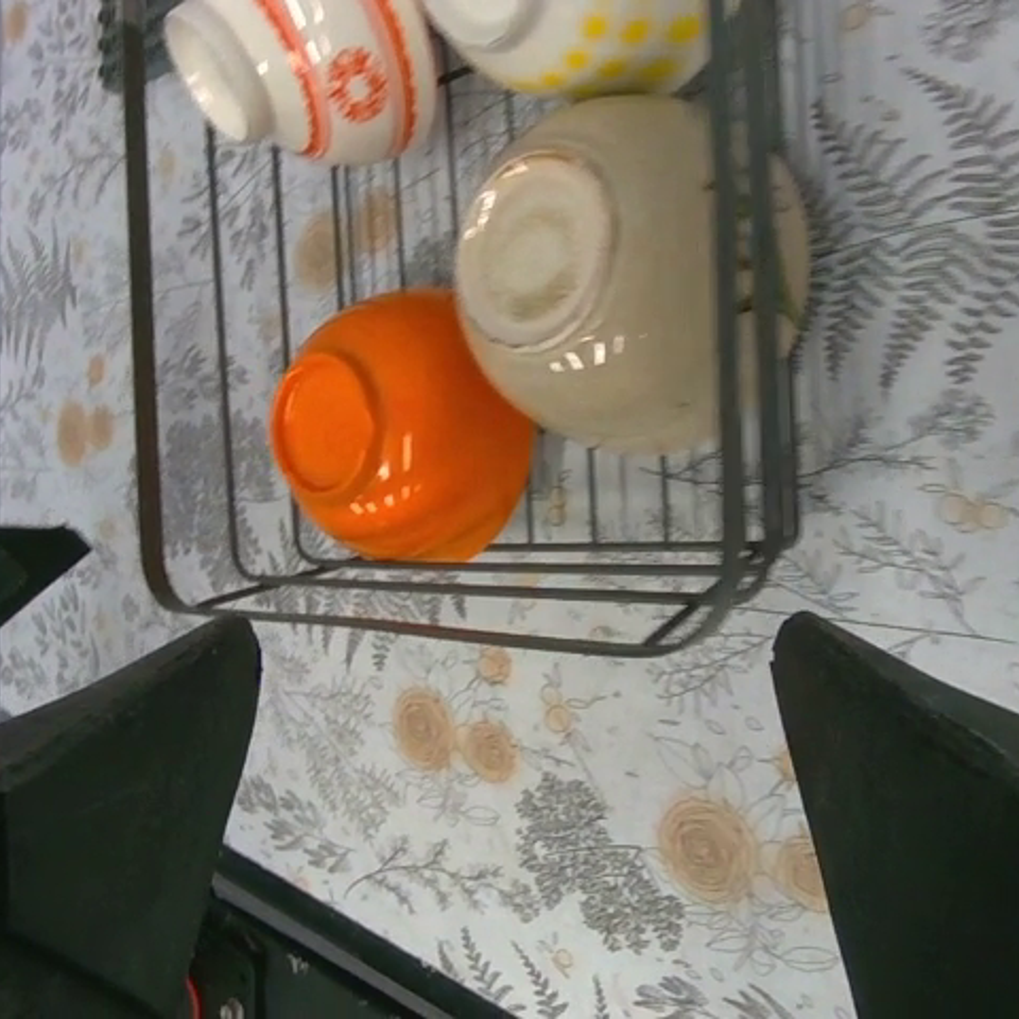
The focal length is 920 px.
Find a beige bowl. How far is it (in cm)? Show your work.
Position in the image: (582, 253)
Endpoints: (581, 104), (590, 443)
Size in the image = √((590 - 581)² + (443 - 104)²) = 339 px
Real size ≈ 10.0 cm
Depth = focal length · real size / size in the image = 920 · 10.0 / 339 = 27.1 cm
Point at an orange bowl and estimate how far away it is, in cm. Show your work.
Position in the image: (402, 440)
Endpoints: (327, 323), (472, 556)
Size in the image = √((472 - 327)² + (556 - 323)²) = 274 px
Real size ≈ 10.5 cm
Depth = focal length · real size / size in the image = 920 · 10.5 / 274 = 35.3 cm
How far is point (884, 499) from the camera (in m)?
0.294
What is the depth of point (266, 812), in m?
0.511
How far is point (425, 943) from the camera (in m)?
0.438
